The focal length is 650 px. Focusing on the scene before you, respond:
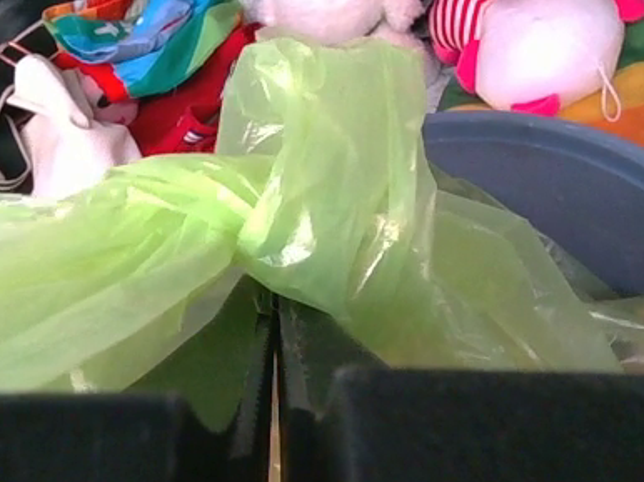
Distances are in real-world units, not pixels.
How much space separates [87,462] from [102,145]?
0.571 meters

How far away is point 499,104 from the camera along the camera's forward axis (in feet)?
1.816

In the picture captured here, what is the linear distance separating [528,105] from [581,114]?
42 millimetres

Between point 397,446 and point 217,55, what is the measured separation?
67.6 cm

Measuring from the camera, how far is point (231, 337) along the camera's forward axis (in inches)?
3.87

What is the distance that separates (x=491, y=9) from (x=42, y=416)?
59.0cm

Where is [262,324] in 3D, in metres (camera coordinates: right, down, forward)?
(-0.010, 0.013, 0.106)

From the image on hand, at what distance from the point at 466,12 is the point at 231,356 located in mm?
558

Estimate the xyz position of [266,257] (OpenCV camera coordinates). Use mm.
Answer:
(-10, 3, 116)

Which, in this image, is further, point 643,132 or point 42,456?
point 643,132

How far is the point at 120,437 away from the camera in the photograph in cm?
3.3

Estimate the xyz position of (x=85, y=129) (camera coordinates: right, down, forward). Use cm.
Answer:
(-20.9, -9.9, 55.5)

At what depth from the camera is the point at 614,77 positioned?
0.544 m

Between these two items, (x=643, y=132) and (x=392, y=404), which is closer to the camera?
(x=392, y=404)

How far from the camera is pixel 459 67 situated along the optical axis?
60.5 cm

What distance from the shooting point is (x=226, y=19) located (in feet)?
2.258

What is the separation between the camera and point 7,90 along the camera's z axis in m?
0.610

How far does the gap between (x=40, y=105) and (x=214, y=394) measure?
59.6 centimetres

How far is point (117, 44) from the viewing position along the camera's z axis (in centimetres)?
63.5

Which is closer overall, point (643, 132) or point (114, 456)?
point (114, 456)

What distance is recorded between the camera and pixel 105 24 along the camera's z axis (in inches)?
26.65
